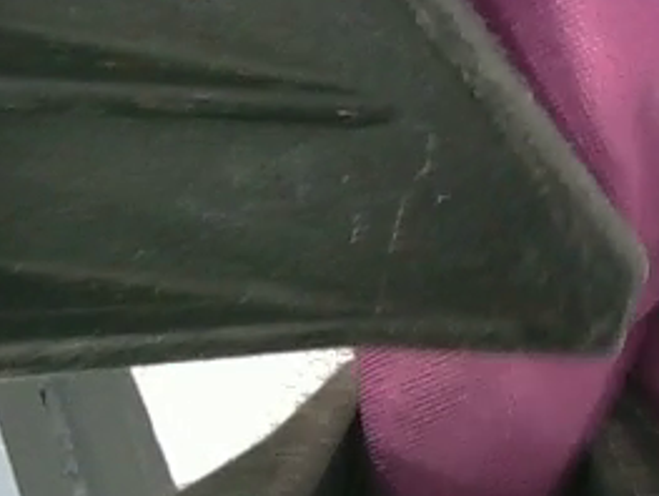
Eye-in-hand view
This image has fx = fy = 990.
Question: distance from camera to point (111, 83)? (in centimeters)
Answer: 7.8 cm.

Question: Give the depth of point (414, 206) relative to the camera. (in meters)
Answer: Estimated at 0.088 m.

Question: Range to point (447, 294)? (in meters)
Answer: Point (447, 294) sits about 0.092 m away.

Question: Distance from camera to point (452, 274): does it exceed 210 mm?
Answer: no

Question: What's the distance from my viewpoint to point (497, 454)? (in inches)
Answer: About 4.4 in from the camera.

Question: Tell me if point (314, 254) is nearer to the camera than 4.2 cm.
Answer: no

